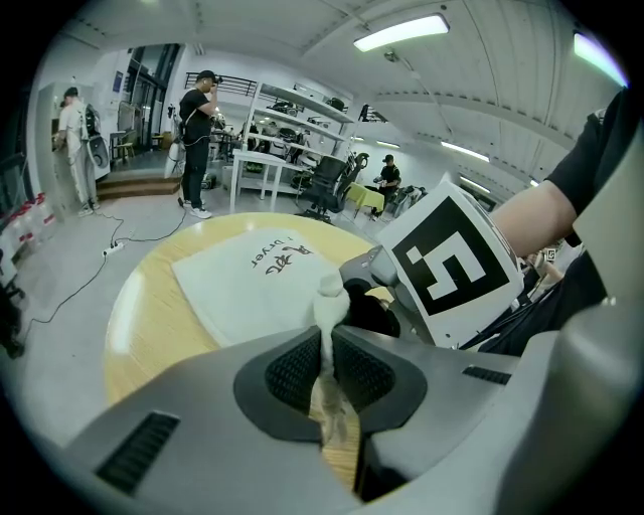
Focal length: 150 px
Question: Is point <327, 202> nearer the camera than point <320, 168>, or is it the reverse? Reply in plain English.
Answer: Going with point <327, 202>.

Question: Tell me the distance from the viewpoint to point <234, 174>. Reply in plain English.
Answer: 1.45 meters or so.

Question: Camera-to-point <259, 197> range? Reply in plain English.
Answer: Somewhere near 2.56 meters.

